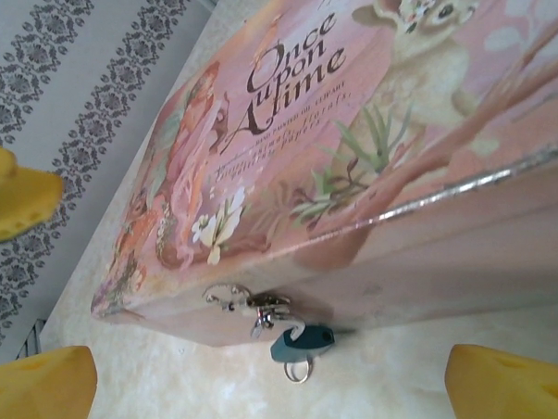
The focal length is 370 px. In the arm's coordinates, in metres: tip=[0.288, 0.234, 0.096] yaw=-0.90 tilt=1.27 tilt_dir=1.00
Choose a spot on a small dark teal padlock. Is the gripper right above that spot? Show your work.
Small dark teal padlock: at (316, 338)
Where the gripper would land: (426, 412)
Offset right in the picture ≈ -0.035 m
Offset up in the picture ≈ 0.034 m
Picture right, in the arm's axes = (cos(yaw), sin(yaw)) = (cos(-0.90), sin(-0.90)) = (0.622, -0.783)
Picture up, in the arm's axes = (-sin(yaw), cos(yaw)) = (0.783, 0.622)
Move = offset right * picture right + offset up * picture up = -0.035 * (0.622, -0.783) + 0.034 * (0.783, 0.622) = (0.005, 0.049) m
New position = tip + move = (0.288, 0.234) + (0.005, 0.049) = (0.293, 0.283) m
Distance to move = sqrt(0.005^2 + 0.049^2) = 0.049 m
Lined up (within 0.02 m)? 0.049 >= 0.02, so no
